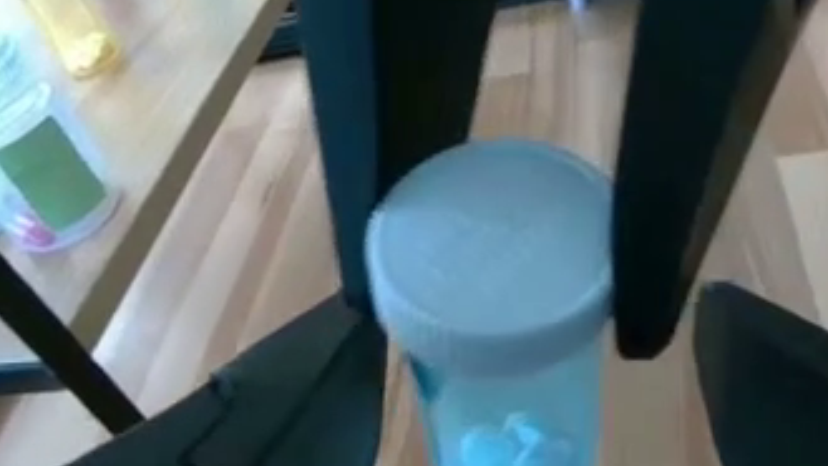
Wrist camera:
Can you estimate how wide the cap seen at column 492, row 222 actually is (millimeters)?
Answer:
about 25 mm
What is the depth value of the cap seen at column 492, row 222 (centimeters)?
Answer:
about 8.7 cm
